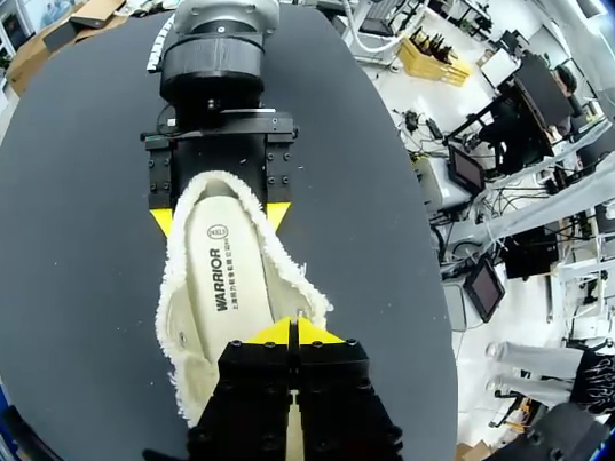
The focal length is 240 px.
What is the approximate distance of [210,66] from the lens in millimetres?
101

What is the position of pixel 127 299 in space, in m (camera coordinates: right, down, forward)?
(-0.165, 0.064, 0.172)

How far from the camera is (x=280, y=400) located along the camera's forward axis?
61 mm

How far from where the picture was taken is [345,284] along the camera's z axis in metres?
0.232

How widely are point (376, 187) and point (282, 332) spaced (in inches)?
8.47

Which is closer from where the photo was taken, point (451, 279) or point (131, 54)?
point (131, 54)

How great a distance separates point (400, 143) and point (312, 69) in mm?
166

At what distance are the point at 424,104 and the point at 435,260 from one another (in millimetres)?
1809

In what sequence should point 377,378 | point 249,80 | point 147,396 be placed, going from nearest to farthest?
point 249,80 < point 147,396 < point 377,378

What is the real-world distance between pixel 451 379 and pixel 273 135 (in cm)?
36.5

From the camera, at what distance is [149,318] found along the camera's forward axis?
6.86 inches

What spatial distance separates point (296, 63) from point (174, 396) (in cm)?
43.5

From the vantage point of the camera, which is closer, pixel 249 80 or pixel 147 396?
pixel 249 80

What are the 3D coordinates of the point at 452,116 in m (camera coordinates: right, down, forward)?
(1.279, -0.992, 1.660)

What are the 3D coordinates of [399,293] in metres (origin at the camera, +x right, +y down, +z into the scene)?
(0.101, 0.069, 0.246)

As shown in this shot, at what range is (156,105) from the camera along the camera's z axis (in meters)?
0.222

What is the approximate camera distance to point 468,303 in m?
0.819

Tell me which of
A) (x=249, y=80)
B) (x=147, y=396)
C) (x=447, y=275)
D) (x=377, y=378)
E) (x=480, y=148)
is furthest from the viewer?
(x=480, y=148)

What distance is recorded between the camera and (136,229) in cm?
19.0

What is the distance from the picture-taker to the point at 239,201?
0.192 metres

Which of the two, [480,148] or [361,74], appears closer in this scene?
[361,74]

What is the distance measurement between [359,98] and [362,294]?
0.261 meters

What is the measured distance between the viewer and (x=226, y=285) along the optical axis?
183 millimetres
